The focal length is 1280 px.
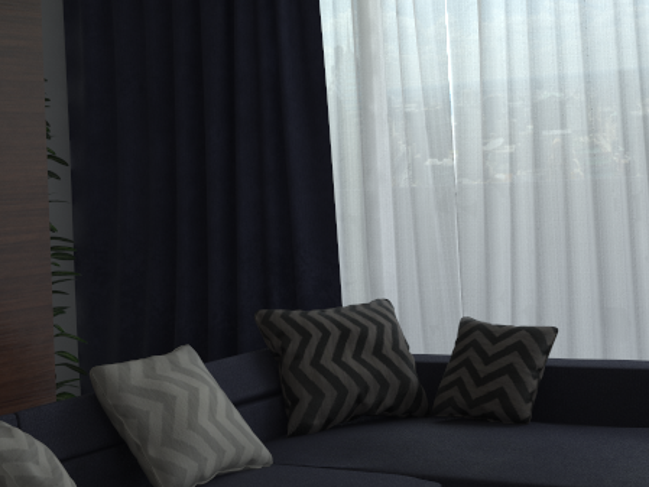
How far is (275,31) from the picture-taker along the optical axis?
600cm

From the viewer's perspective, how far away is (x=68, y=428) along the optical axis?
12.9 ft

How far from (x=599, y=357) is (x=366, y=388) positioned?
1.11 metres

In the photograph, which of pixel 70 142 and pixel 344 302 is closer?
pixel 344 302

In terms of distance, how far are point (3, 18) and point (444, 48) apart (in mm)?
1847

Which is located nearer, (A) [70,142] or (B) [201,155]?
(B) [201,155]

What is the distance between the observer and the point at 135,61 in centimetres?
644

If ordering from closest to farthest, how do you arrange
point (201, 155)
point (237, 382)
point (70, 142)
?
point (237, 382) → point (201, 155) → point (70, 142)

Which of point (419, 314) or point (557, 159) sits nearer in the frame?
point (557, 159)

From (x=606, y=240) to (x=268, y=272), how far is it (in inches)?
65.7

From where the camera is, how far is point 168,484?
12.6 feet

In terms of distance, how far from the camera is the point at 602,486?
146 inches

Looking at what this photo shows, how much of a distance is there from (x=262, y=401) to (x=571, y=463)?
4.04ft

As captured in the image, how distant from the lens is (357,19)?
225 inches

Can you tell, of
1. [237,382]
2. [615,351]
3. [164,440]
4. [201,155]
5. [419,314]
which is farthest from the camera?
[201,155]

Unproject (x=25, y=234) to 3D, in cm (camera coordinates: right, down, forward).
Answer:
(-115, -4, 507)

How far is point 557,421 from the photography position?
4663 millimetres

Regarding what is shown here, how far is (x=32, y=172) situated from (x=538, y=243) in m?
2.06

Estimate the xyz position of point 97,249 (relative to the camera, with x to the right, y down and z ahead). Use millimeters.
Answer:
(-1150, 21, 6643)

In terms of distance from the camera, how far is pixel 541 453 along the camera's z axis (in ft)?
13.3

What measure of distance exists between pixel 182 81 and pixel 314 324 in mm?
1903

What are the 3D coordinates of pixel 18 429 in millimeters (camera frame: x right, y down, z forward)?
(-780, 470, 3411)

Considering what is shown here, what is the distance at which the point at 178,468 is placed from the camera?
3874 mm
